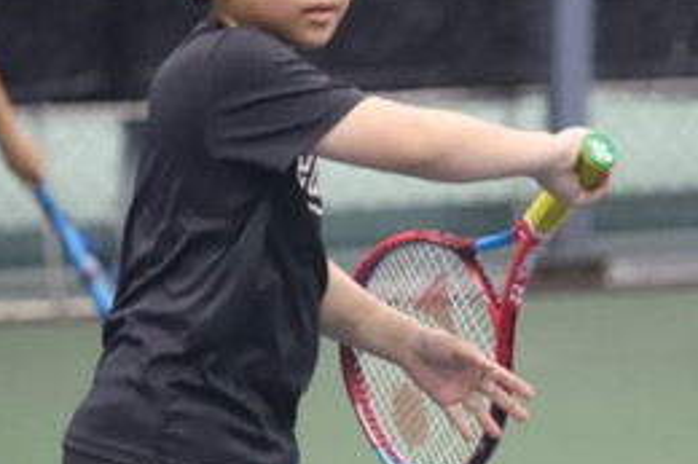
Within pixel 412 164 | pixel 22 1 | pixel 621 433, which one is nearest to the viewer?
pixel 412 164

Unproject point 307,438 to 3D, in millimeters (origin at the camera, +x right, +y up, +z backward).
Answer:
(-86, -427, -14396)

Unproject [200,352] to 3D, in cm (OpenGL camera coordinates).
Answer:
(-15, -12, -719)

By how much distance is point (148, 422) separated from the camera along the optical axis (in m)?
7.25

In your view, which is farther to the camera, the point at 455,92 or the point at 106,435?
the point at 455,92

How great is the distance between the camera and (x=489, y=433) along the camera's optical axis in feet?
24.1

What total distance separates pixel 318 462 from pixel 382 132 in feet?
22.8

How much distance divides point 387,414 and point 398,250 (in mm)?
190

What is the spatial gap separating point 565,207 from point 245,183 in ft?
1.09

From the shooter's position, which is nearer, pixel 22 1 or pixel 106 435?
pixel 106 435

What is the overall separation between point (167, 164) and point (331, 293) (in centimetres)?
39

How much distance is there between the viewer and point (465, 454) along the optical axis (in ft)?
24.8

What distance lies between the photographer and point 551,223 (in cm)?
739

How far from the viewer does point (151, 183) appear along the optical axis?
7264mm

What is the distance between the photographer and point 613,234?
60.9 ft

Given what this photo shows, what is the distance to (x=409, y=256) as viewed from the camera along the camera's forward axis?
7988 millimetres

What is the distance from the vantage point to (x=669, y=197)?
18.6 metres

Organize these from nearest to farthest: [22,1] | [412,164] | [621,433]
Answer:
[412,164] → [621,433] → [22,1]

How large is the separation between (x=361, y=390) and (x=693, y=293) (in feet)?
32.9

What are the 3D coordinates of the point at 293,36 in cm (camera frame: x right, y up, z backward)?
(-6, 20, -723)

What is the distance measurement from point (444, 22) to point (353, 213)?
58cm

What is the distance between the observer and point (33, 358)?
16.5m

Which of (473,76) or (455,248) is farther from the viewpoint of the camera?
(473,76)
